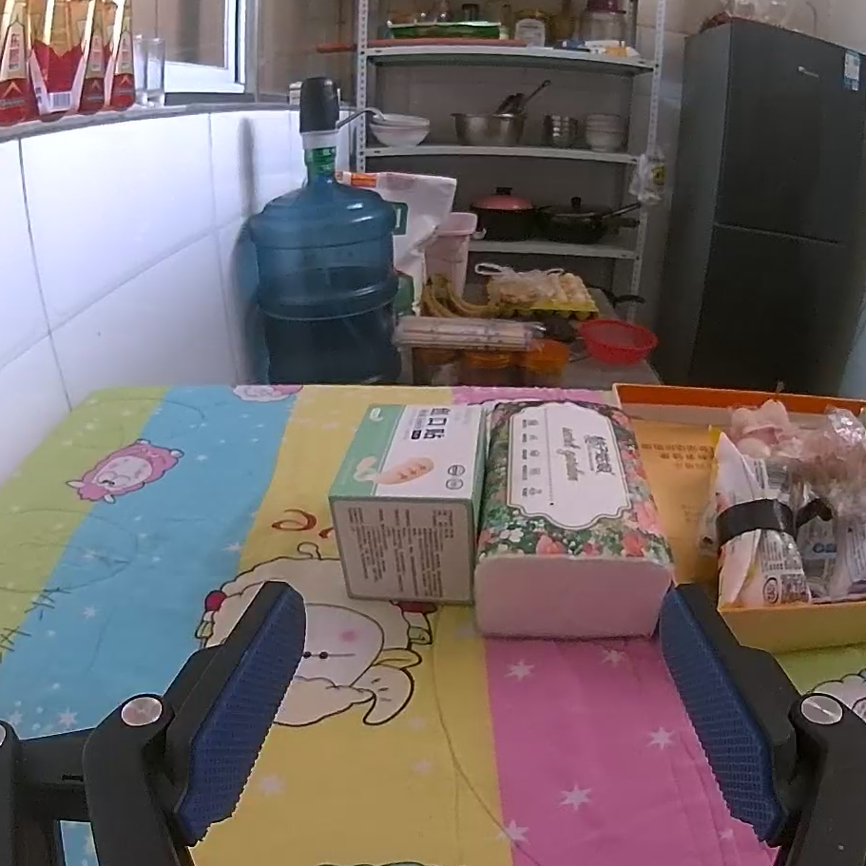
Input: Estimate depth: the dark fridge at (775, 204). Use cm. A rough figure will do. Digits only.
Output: 170
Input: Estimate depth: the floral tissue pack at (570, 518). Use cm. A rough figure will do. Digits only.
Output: 25
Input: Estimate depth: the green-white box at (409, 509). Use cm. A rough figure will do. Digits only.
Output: 25
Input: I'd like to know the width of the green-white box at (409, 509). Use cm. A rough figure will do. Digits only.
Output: 7
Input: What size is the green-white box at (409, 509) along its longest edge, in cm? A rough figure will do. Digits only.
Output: 10
